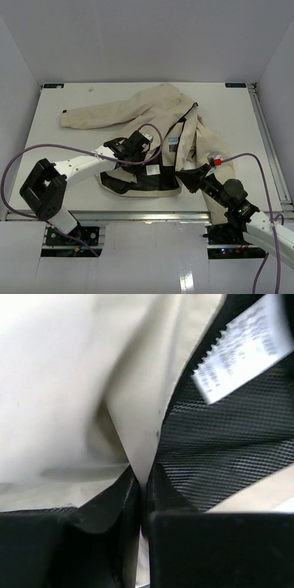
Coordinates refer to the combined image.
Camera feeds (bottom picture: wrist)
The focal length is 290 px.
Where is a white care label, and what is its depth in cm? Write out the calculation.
Position in the image: (245, 345)
Edges: (194, 382), (286, 318)
Apparent span = √((286 - 194)² + (382 - 318)²) = 112 px
Real span ≈ 6.0 cm
Distance from the camera = focal length × real span / apparent span = 290 × 6.0 / 112 = 15.5 cm
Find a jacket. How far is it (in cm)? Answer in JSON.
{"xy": [23, 390], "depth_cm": 15.3}
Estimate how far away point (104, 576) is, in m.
0.06
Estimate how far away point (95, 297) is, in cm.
13.5
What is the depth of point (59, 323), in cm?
14.0
